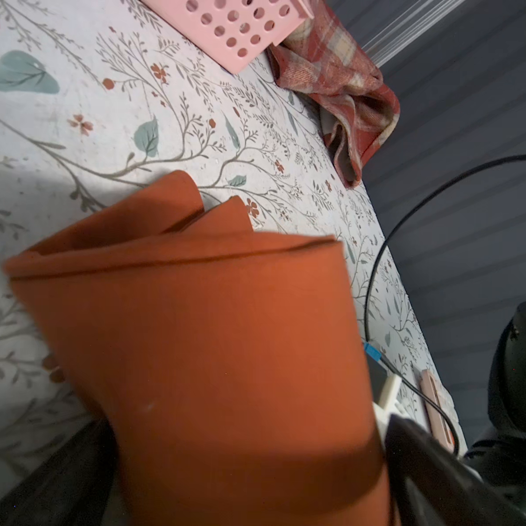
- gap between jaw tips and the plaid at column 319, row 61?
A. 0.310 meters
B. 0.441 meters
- B
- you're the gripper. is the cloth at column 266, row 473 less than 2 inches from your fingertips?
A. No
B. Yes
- B
